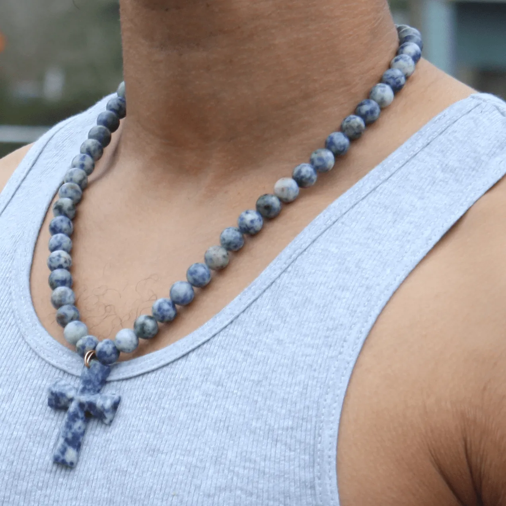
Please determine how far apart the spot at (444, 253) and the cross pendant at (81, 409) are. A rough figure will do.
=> 147 millimetres.
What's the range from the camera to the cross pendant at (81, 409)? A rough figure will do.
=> 400 millimetres.
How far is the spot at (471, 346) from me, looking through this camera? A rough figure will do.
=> 371 millimetres.
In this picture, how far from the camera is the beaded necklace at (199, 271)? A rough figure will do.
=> 427 millimetres.
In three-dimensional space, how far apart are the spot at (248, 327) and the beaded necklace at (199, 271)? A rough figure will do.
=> 40 millimetres.
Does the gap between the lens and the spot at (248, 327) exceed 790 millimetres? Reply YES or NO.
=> NO.
